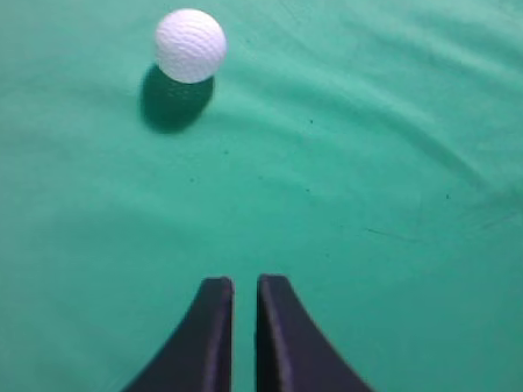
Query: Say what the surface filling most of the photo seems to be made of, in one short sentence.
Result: It seems to be made of fabric, with soft wrinkles running across it.
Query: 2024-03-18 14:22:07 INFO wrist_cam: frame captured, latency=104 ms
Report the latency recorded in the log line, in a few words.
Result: 104 ms
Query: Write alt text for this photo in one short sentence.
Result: A small round ball rests on a wrinkled cloth, with dark gripper fingers at the bottom edge.
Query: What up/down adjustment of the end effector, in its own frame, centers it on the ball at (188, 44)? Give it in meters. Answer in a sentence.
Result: To bring the jaws onto the ball at (188, 44) vertically in the wrist view, the gripper should travel 0.026 m up.
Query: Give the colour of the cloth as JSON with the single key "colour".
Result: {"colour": "green"}
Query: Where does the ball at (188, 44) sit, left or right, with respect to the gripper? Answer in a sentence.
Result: To bring the tool in line with the ball at (188, 44), nudge it left.
